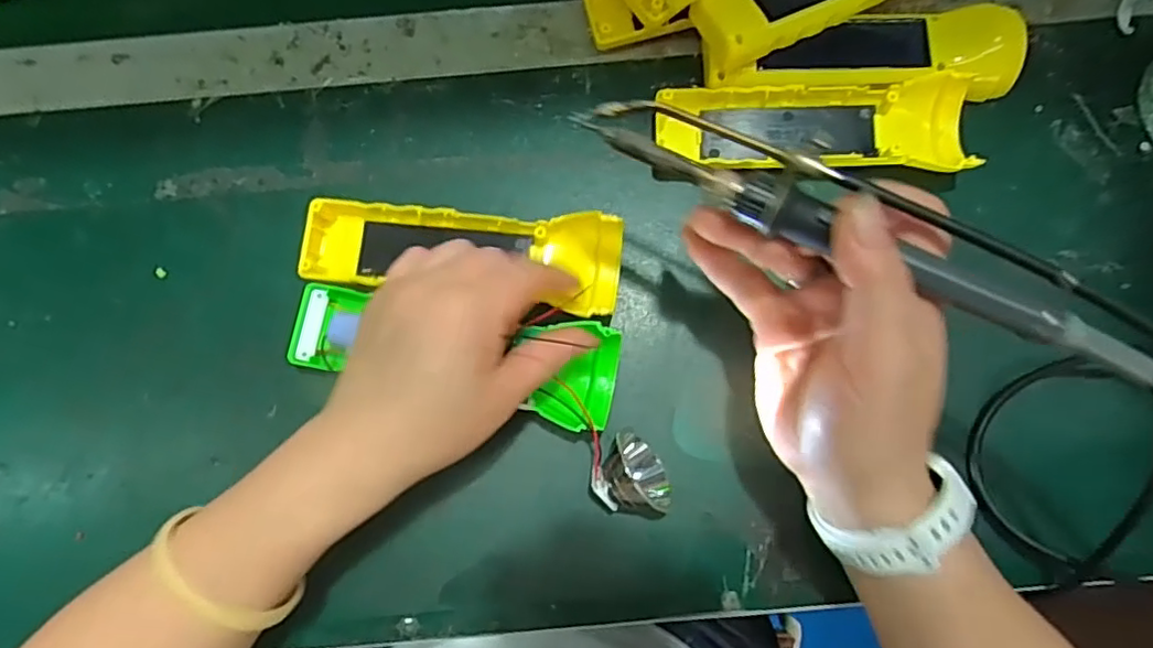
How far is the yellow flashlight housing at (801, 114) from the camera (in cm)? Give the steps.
Endpoints: (654, 122), (959, 122)
True size: about 16.3 cm
Apparent size = 959 - 654 = 305 px
Focal length: about 650 px
Distance = focal length * true size / apparent size = 650 * 16.3 / 305 = 34.7 cm
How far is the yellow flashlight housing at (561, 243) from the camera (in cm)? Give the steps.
Endpoints: (300, 249), (621, 265)
True size: about 16.7 cm
Apparent size = sqrt((621 - 300)^2 + (265 - 249)^2) = 321 px
Distance = focal length * true size / apparent size = 650 * 16.7 / 321 = 33.8 cm
